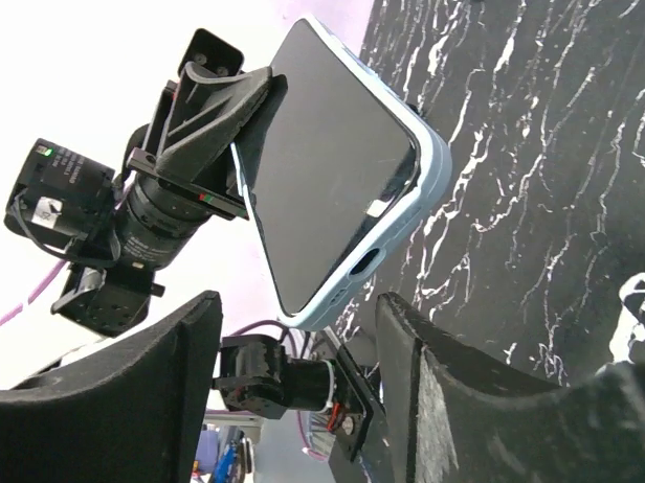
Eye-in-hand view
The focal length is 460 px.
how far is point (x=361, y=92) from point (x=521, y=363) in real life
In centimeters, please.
My estimate is 23.4 centimetres.
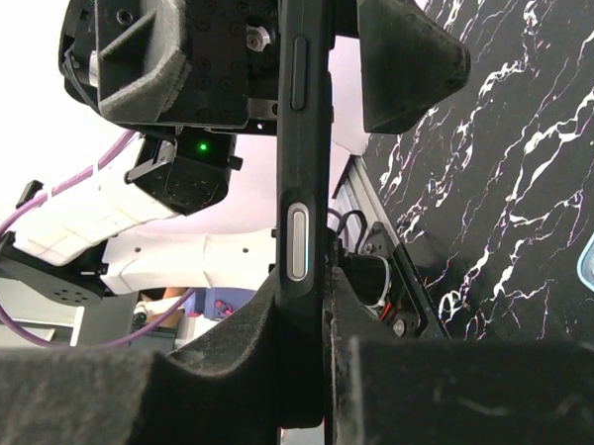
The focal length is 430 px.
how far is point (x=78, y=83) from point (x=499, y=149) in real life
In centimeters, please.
My estimate is 33.6 centimetres.
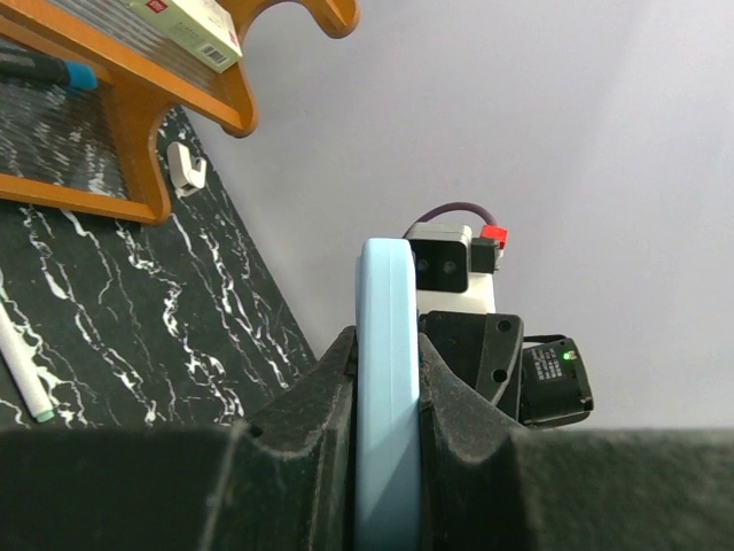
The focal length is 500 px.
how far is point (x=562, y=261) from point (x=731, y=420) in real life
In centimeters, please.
My estimate is 36.4 centimetres.
